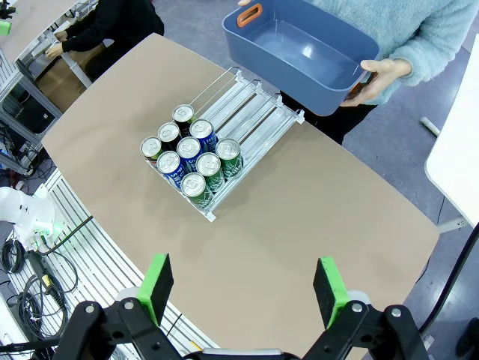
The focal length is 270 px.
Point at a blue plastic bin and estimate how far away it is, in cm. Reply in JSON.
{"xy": [296, 45], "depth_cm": 54.1}
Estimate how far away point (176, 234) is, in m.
0.654
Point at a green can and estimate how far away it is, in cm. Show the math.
Location: (208, 164)
Edges: (204, 176), (220, 164)
Span in the image = √((220 - 204)² + (176 - 164)²) = 20 px
Actual span ≈ 4.2 cm
Distance = focal length · actual span / span in the image = 270 · 4.2 / 20 = 56.7 cm
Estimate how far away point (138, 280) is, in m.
0.750
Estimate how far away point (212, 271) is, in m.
0.621
